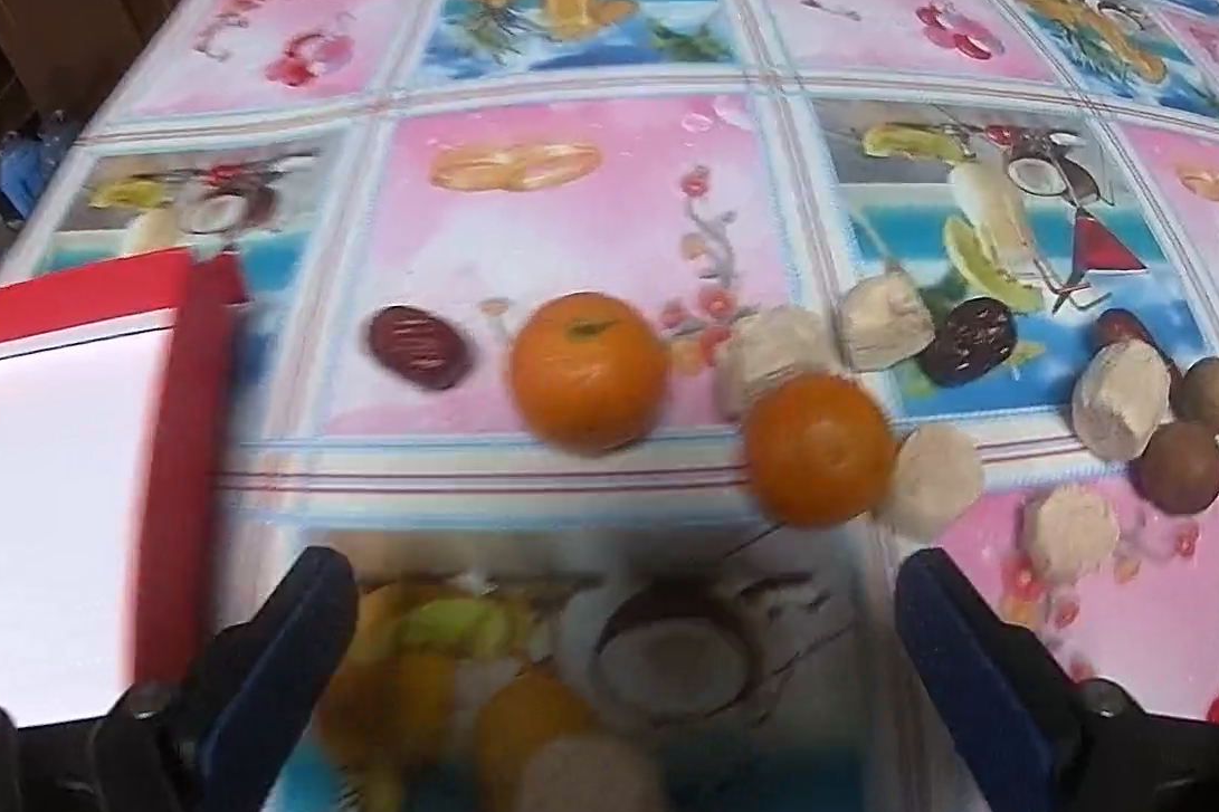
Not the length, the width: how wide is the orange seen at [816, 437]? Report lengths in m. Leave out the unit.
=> 0.030
